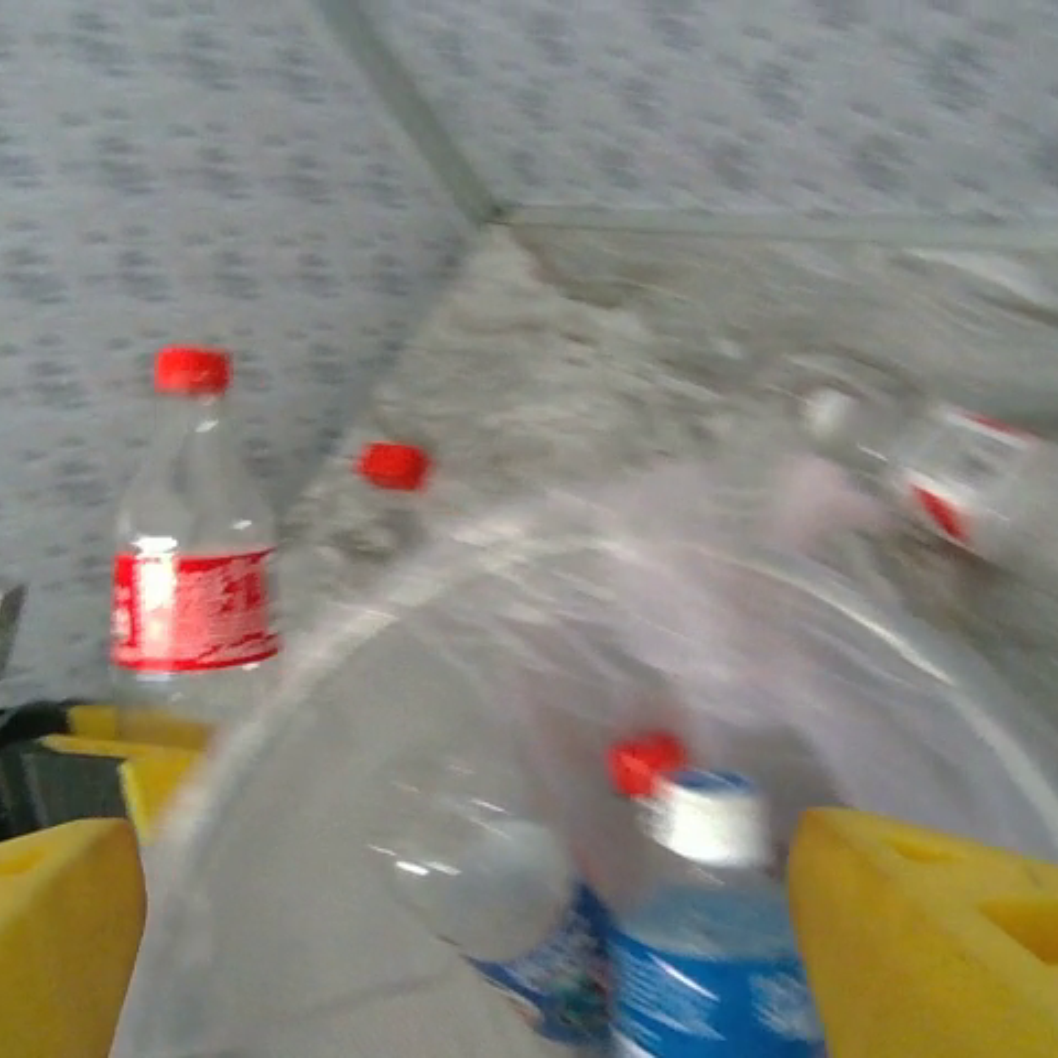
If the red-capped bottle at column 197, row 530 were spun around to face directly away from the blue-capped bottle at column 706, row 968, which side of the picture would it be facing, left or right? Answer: Left.
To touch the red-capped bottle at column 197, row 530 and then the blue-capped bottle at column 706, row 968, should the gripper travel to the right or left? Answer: Right.
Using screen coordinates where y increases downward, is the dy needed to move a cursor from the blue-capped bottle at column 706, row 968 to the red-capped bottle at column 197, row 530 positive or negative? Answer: Negative.
